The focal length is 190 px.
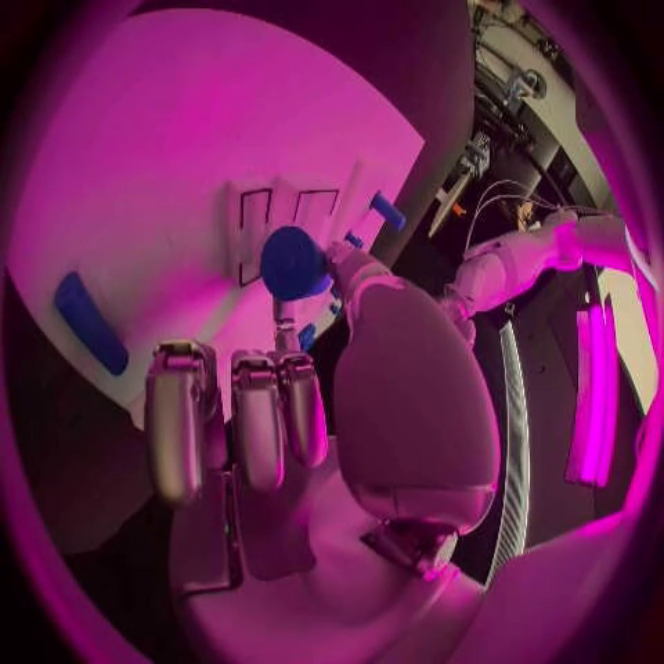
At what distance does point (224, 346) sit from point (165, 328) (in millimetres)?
70

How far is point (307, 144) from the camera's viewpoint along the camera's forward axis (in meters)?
0.093

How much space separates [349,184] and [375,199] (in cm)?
5.5

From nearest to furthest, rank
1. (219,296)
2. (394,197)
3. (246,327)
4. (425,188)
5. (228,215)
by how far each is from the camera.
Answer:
(228,215)
(219,296)
(246,327)
(394,197)
(425,188)

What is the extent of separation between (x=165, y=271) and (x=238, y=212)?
4.7 centimetres

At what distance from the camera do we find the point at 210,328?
0.431 feet

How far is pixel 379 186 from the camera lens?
0.632 ft

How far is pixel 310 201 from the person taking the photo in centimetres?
10.6

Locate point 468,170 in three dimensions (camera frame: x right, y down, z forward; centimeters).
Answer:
(109.2, -100.0, 98.3)

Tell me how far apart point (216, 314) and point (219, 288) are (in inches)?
0.83

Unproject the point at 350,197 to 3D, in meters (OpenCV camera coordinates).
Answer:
(0.023, -0.106, 0.163)

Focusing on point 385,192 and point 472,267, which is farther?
point 472,267

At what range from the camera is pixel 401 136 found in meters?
0.154

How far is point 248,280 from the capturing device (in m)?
0.118

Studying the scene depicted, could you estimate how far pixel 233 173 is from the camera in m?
0.073

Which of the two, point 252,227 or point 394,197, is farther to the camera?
point 394,197

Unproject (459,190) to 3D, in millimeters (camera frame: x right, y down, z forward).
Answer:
(1054, -902, 1089)

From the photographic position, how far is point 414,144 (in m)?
0.185

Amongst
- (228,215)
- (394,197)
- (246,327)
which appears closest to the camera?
(228,215)

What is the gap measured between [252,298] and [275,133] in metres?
0.106

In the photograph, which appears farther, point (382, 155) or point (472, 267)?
point (472, 267)

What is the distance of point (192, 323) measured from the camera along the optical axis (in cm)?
11.1
